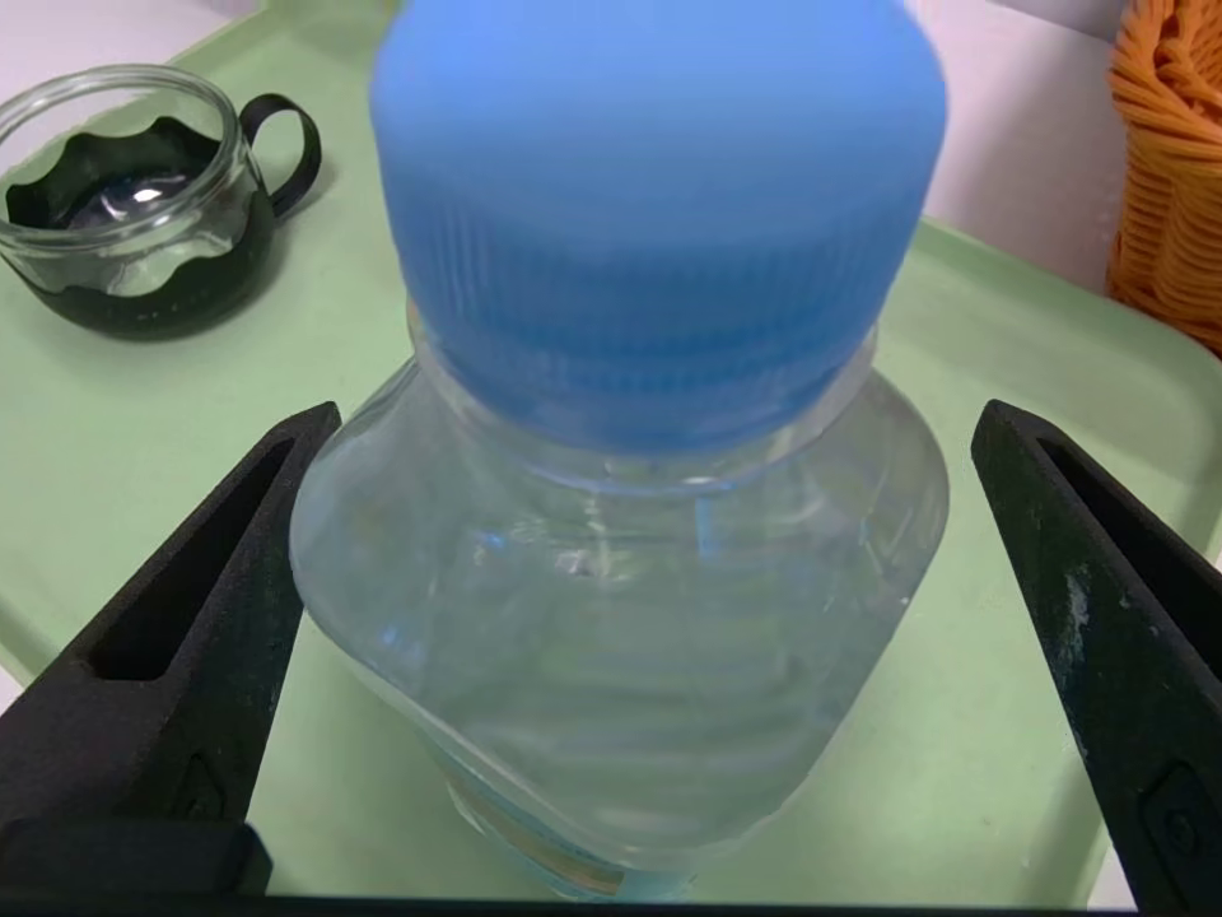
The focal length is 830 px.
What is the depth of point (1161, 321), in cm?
24.7
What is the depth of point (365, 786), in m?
0.188
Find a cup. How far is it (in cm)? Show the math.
Pixel: (111, 189)
Endpoints: (95, 330), (163, 66)
Apparent size = √((163 - 95)² + (330 - 66)²) = 273 px
Physical size ≈ 8.4 cm
Distance = focal length · physical size / apparent size = 830 · 8.4 / 273 = 25.5 cm
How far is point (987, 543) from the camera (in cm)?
22.1
